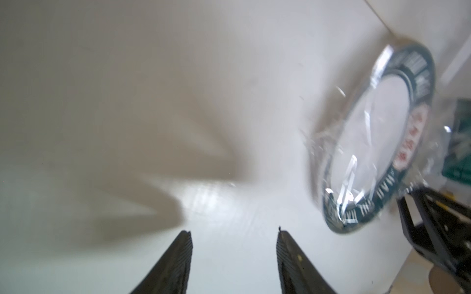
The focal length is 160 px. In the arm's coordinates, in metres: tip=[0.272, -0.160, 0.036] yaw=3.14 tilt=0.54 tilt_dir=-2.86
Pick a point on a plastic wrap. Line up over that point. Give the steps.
Plastic wrap: at (363, 151)
Going straight down, the gripper lands at: (217, 213)
Error right in the picture ≈ 0.161 m
Error up in the picture ≈ 0.018 m
Picture right, in the arm's axes = (cos(yaw), sin(yaw)) = (cos(3.14), sin(3.14)) = (-1.000, 0.002)
Picture up, in the arm's axes = (-sin(yaw), cos(yaw)) = (-0.002, -1.000)
Move = error right * picture right + error up * picture up = 0.161 * (-1.000, 0.002) + 0.018 * (-0.002, -1.000) = (-0.161, -0.018) m
New position = tip + move = (0.272, -0.160) + (-0.161, -0.018) = (0.111, -0.178) m
Length of the move = sqrt((-0.161)^2 + (-0.018)^2) = 0.162 m
Lined up before moving (within 0.02 m)? 0.162 >= 0.02, so no
